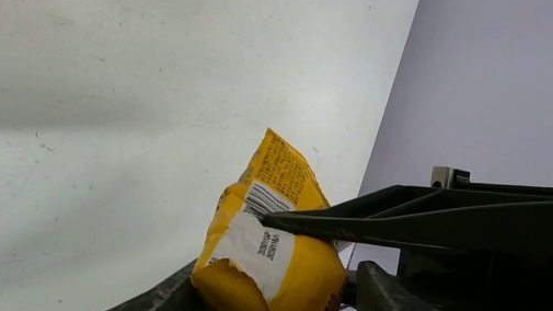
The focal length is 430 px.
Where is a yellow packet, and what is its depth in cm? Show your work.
Location: (272, 281)
Edge pixels: (197, 262), (340, 292)
Span in pixels = sqrt((340 - 197)**2 + (292 - 262)**2) = 146 px
Physical span ~ 4.9 cm
Distance = focal length * physical span / span in pixels = 430 * 4.9 / 146 = 14.4 cm
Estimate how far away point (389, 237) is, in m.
0.15
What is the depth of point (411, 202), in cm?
16.7
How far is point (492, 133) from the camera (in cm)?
65.8
